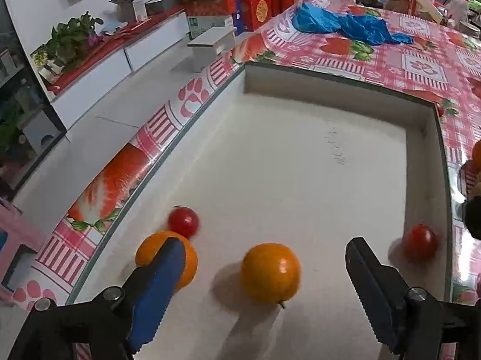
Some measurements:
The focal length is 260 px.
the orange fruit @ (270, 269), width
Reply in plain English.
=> roughly 3.2 centimetres
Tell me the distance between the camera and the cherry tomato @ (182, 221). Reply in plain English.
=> It's 16.6 centimetres away.
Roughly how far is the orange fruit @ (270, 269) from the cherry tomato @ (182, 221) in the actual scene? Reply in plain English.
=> Approximately 6.9 centimetres.
